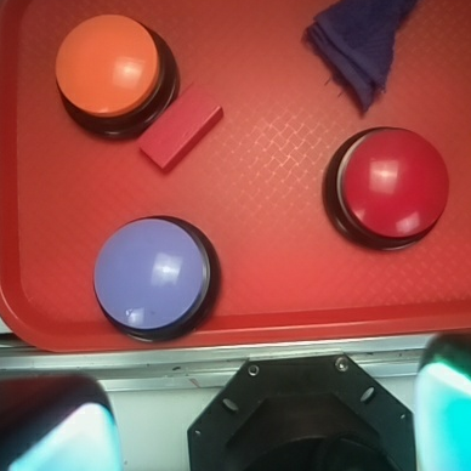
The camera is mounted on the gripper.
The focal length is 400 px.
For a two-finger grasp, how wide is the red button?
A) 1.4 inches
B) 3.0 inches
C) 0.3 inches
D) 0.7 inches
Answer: B
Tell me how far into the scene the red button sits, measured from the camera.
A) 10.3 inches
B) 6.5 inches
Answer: A
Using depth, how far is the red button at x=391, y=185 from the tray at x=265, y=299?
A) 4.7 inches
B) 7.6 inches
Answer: A
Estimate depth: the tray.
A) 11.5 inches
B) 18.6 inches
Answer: A
